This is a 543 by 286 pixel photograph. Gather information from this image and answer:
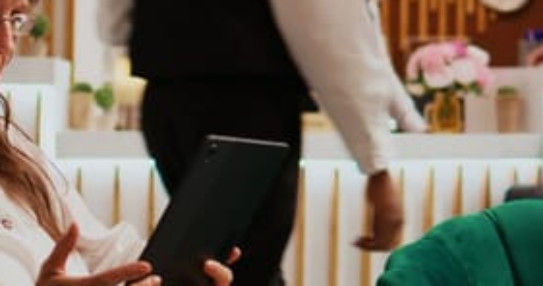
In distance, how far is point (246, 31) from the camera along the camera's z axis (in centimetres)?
254

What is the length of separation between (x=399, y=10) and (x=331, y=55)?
779 centimetres

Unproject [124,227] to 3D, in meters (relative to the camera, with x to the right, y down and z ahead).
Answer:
(-0.20, 0.12, 2.22)

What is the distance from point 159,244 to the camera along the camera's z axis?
1853 mm

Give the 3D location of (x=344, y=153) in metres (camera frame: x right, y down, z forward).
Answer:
(0.22, 0.03, 4.91)

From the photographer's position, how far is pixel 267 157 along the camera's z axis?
6.50 ft

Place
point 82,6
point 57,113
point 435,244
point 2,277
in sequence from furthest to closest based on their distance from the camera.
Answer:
point 82,6 → point 57,113 → point 435,244 → point 2,277

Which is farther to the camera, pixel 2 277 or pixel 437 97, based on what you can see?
pixel 437 97

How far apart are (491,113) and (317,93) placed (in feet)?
8.78

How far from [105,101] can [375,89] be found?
8.49ft

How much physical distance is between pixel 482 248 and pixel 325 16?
0.45m

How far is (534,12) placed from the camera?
10.1 m

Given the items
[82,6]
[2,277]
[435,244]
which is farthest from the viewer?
[82,6]

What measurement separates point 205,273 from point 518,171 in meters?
3.17

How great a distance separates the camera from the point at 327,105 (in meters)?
2.57

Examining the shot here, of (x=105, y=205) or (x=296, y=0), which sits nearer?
(x=296, y=0)

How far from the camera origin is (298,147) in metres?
2.61

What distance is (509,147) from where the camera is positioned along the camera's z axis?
4.98 m

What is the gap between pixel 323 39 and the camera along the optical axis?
2.51m

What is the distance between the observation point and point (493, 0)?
1011 centimetres

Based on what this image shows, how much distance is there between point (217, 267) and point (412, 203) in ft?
10.2

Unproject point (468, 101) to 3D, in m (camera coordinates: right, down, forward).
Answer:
(0.64, -0.13, 5.19)

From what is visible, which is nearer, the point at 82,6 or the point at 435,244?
the point at 435,244
